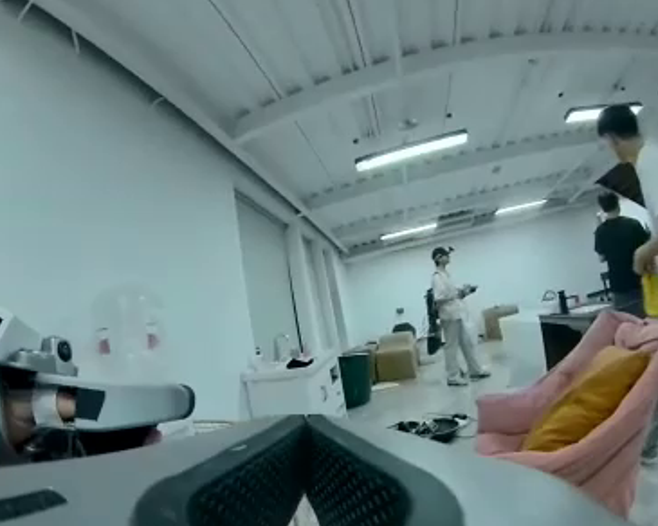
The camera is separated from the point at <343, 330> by 4.74 m.
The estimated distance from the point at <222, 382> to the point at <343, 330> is 3.28 m.
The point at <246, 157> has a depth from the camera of 2.48 m.
